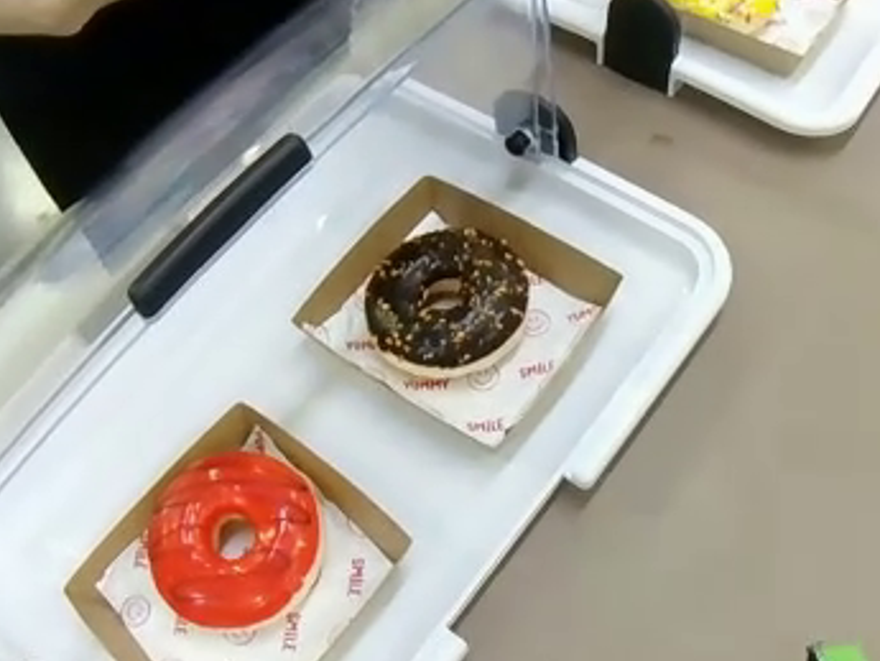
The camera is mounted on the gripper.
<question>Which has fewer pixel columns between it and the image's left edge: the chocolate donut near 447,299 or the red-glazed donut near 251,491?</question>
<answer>the red-glazed donut</answer>
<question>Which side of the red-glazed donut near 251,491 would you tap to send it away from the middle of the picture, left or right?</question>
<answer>right</answer>
